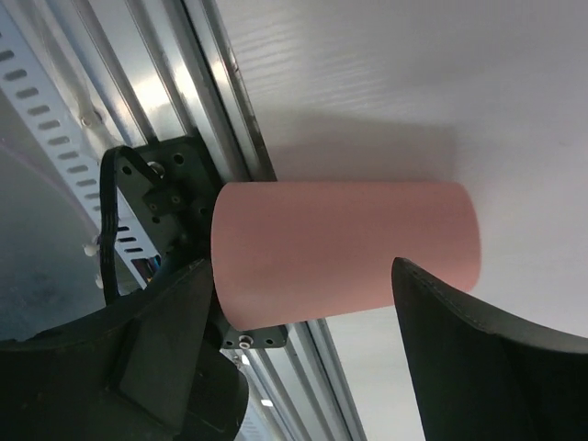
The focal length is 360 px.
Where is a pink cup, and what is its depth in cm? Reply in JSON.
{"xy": [340, 248], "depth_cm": 16.3}
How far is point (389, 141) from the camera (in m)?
0.204
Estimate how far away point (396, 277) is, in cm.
14.2
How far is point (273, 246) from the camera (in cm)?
15.9
